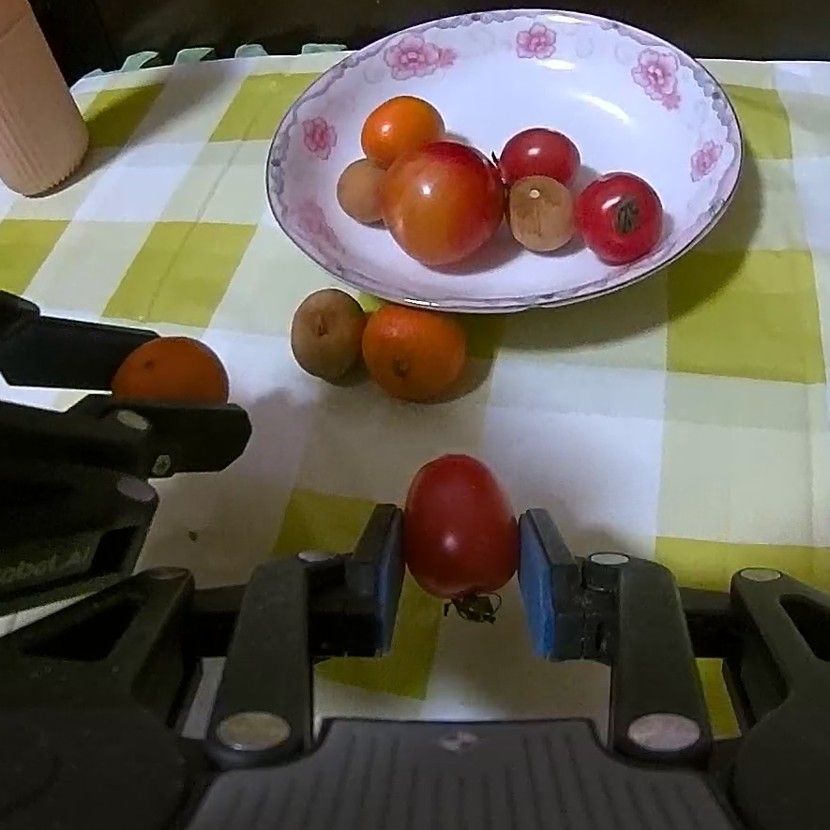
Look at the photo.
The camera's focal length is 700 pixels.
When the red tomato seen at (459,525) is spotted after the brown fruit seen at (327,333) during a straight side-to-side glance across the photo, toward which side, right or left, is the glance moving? right
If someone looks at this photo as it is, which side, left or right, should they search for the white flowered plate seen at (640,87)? right
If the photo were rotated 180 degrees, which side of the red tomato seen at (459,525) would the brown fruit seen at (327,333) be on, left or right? right
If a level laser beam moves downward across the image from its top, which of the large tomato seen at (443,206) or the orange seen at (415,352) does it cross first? the large tomato
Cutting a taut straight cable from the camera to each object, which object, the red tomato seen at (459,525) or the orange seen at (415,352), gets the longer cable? the orange
